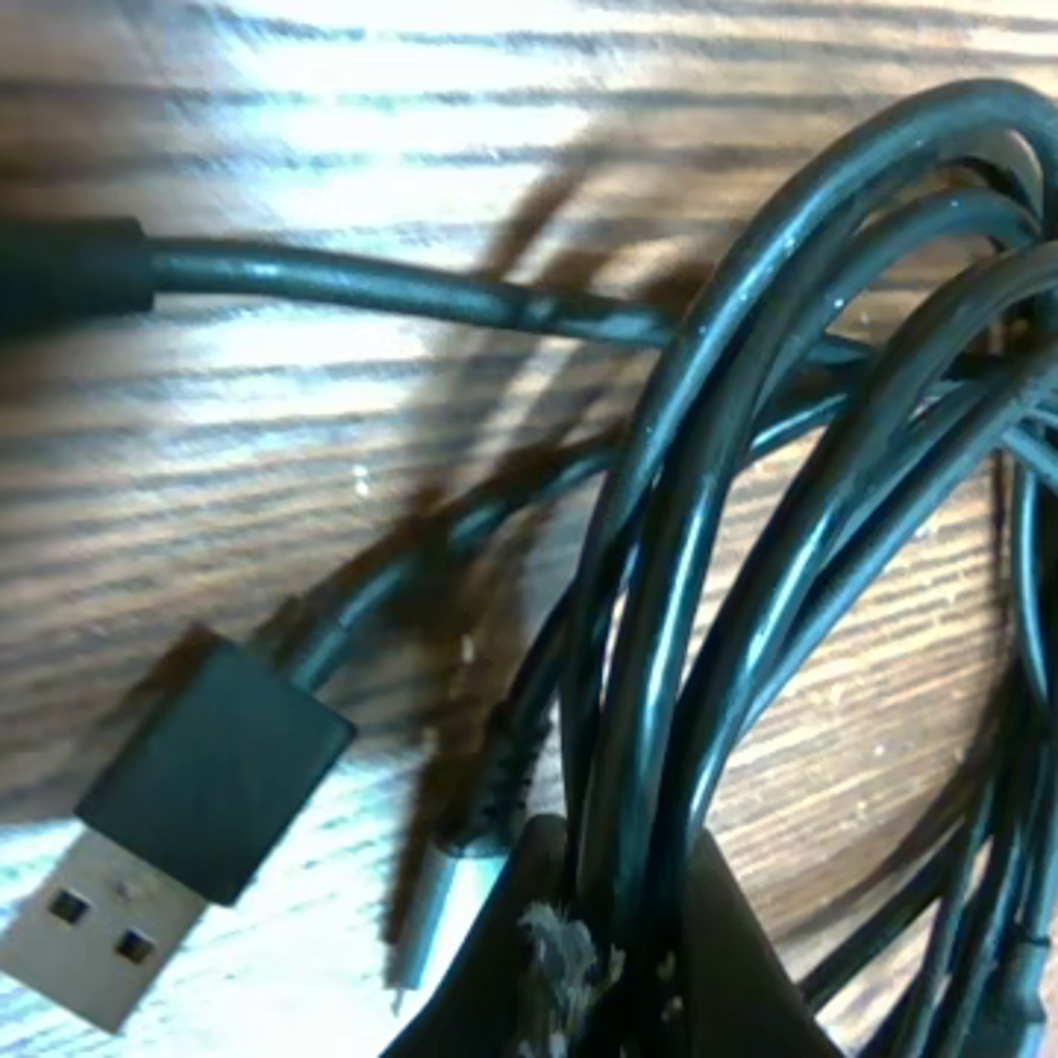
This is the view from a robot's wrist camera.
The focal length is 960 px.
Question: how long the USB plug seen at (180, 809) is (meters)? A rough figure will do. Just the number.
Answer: 0.03

